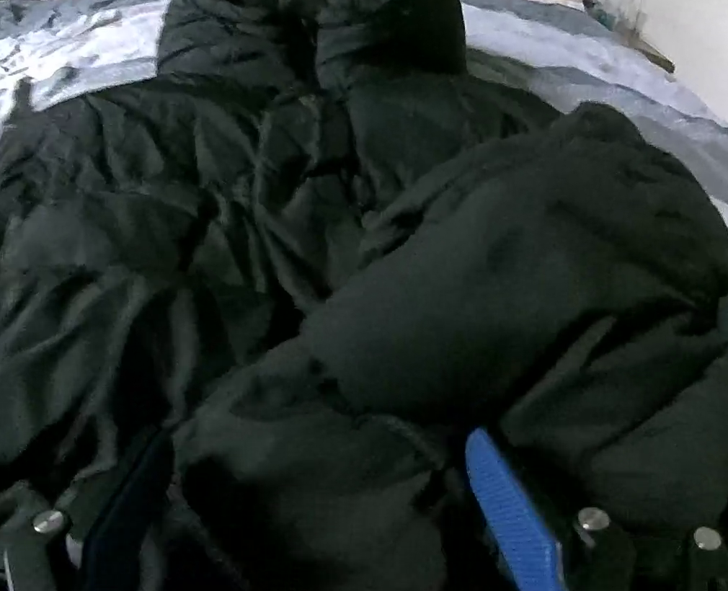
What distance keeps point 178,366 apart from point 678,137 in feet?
2.022

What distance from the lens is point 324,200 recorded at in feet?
0.805

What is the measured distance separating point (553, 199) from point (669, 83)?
85.0 centimetres

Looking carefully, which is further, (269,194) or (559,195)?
(269,194)

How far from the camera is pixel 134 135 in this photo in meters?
0.247

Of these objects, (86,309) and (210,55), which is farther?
(210,55)

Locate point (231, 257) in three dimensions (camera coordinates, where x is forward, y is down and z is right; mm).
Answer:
(204, -18, -63)

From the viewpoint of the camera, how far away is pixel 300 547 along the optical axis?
0.094 meters

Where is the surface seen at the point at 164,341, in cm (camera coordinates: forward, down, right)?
(14.3, 1.6, -6.9)

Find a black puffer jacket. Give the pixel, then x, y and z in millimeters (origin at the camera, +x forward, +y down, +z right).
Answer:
(197, 228), at (210, -34, -83)

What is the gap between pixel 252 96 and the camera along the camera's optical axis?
28.7 cm

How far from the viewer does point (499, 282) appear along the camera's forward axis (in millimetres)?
118

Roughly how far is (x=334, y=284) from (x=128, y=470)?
0.140 m

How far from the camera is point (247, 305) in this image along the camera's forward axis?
167mm

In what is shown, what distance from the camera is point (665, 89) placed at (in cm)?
60.0

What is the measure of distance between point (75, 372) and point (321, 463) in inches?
3.59

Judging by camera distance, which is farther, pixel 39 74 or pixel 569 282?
pixel 39 74

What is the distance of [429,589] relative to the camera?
86 mm
